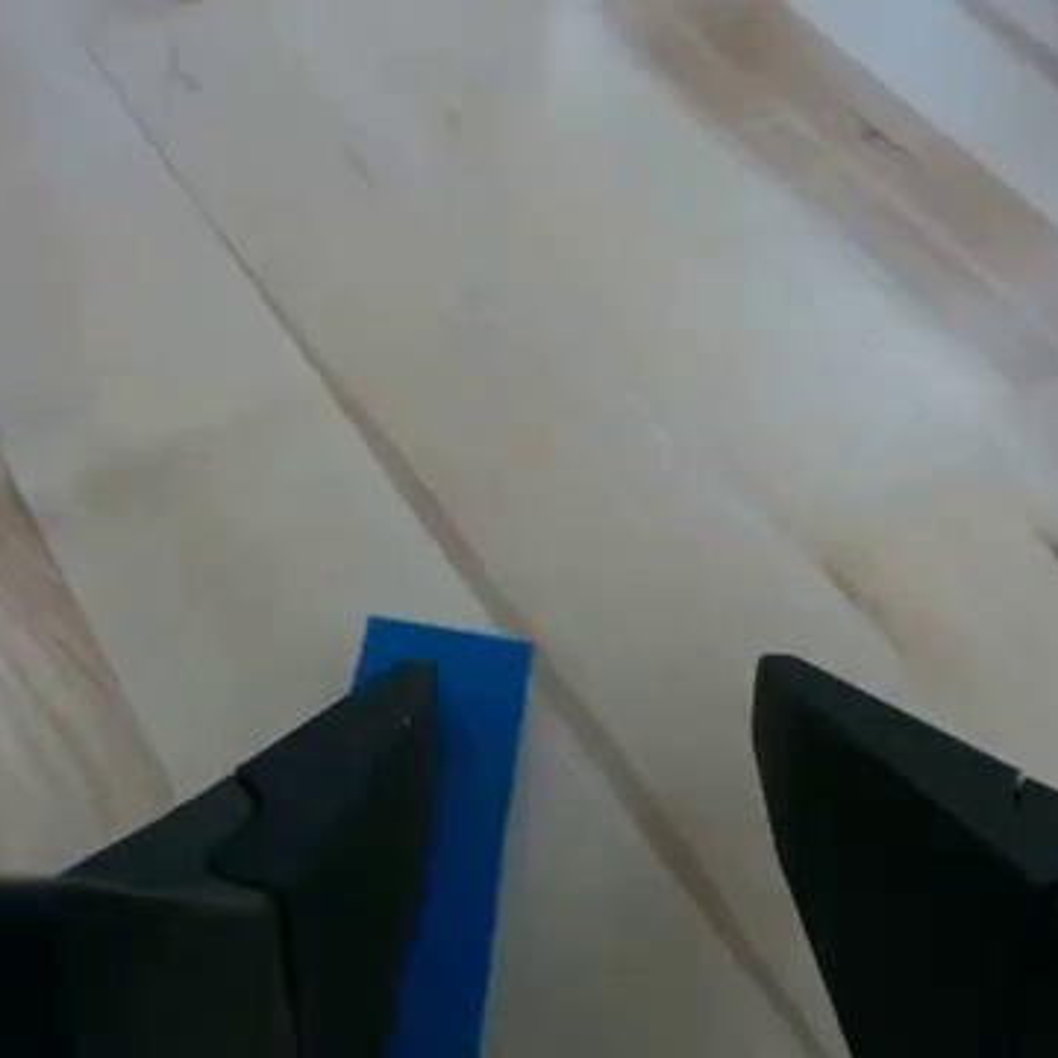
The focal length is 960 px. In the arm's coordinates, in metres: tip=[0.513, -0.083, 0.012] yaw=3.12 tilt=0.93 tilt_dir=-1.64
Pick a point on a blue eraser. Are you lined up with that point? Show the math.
Blue eraser: at (454, 809)
Spot straight below the gripper: (590, 736)
Gap right in the image ≈ -0.016 m
Gap up in the image ≈ -0.010 m
Image right, in the arm's axes = (cos(yaw), sin(yaw)) = (cos(3.12), sin(3.12)) = (-1.000, 0.022)
Image up, in the arm's axes = (-sin(yaw), cos(yaw)) = (-0.022, -1.000)
Move = gap right × image right + gap up × image up = -0.016 × (-1.000, 0.022) + (-0.010) × (-0.022, -1.000) = (0.016, 0.010) m
Goal = tip + move = (0.513, -0.083) + (0.016, 0.010) = (0.529, -0.073) m
Length of the move = √(0.016² + 0.010²) = 0.019 m
Lined up (within 0.02 m)? 0.019 < 0.02, so yes
